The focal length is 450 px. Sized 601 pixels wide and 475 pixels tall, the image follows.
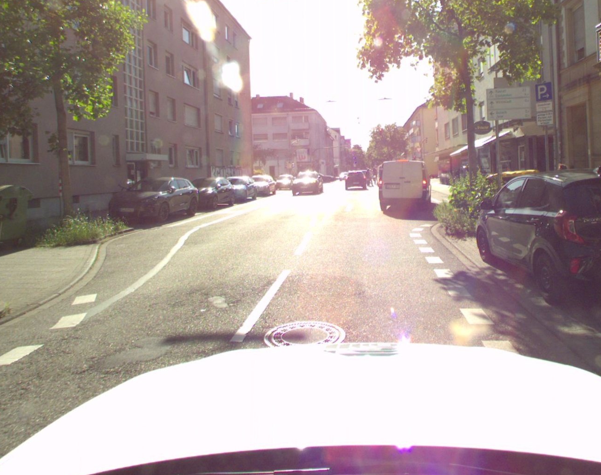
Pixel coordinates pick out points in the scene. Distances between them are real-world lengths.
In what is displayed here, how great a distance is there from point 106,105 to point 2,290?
19.0 feet

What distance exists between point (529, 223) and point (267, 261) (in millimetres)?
4531

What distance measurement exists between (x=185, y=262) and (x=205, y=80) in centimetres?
2759

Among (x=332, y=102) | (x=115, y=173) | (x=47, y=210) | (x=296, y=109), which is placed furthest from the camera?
(x=296, y=109)

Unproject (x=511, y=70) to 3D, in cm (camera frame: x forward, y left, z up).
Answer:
(985, -505, 392)

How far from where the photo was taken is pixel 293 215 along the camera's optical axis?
17224mm

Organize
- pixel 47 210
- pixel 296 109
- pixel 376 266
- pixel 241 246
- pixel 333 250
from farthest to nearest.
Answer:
pixel 296 109 → pixel 47 210 → pixel 241 246 → pixel 333 250 → pixel 376 266

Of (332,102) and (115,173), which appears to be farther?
(332,102)

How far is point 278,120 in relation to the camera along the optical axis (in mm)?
78636

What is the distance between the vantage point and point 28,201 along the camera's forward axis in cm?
1142

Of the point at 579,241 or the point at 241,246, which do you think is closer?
the point at 579,241

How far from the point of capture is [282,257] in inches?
333

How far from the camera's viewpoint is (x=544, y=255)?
497cm

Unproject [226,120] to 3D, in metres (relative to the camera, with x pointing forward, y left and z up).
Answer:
(38.47, 6.16, 9.96)

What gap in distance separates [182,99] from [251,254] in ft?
76.0

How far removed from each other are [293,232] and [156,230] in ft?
18.4

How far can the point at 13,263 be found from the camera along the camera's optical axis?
9.90m

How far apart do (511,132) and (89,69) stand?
18718 millimetres

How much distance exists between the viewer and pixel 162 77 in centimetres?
2646

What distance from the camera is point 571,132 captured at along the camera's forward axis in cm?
1497

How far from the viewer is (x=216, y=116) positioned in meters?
36.1

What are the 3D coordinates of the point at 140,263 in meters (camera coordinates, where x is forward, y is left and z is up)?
(9.23, 3.01, -0.44)

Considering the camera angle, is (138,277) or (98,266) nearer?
(138,277)
